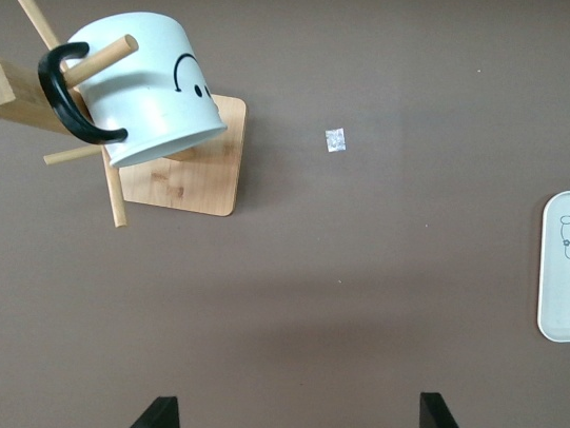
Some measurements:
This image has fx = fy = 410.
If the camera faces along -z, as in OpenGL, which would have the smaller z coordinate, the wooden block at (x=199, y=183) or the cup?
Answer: the wooden block
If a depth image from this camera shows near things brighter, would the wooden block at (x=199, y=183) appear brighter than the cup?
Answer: no
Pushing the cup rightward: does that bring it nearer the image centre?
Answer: yes
